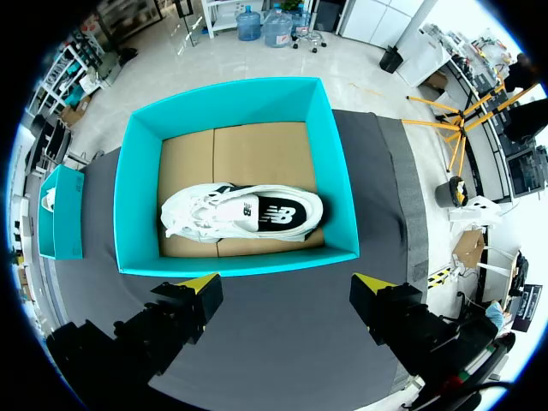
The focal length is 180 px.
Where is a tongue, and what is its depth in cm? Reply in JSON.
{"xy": [241, 210], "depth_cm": 25.6}
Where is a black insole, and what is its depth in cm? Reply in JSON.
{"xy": [280, 214], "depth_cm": 30.2}
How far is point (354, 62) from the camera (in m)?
1.404
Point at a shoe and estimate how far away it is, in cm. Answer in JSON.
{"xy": [204, 213], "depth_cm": 25.6}
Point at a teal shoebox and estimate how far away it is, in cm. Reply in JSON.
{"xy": [286, 98], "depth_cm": 29.4}
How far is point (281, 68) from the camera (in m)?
1.271
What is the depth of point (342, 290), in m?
0.346
